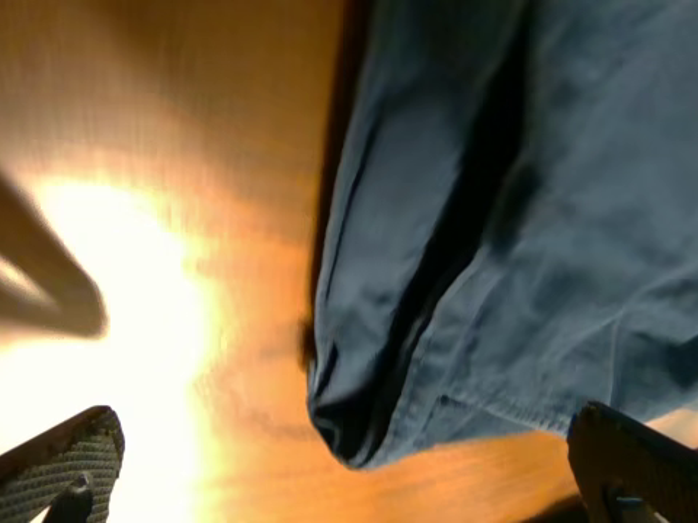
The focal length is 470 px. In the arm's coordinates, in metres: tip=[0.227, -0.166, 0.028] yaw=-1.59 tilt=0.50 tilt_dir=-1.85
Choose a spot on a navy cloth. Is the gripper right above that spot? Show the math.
Navy cloth: pixel (564, 262)
Going straight down, the gripper lands at: (271, 311)
Gap right in the picture: about 0.108 m
Gap up in the picture: about -0.011 m, ignoring height (the point only appears above the landing spot because of the viewpoint)
Picture right, in the arm's axes = (cos(yaw), sin(yaw)) = (cos(-1.59), sin(-1.59)) = (-0.019, -1.000)
Picture up, in the arm's axes = (-sin(yaw), cos(yaw)) = (1.000, -0.019)
Move = gap right * picture right + gap up * picture up = 0.108 * (-0.019, -1.000) + (-0.011) * (1.000, -0.019) = (-0.013, -0.108) m
New position = tip + move = (0.227, -0.166) + (-0.013, -0.108) = (0.214, -0.274) m
Distance to move = sqrt((-0.013)^2 + (-0.108)^2) = 0.109 m
Lined up (within 0.02 m)? 0.109 >= 0.02, so no
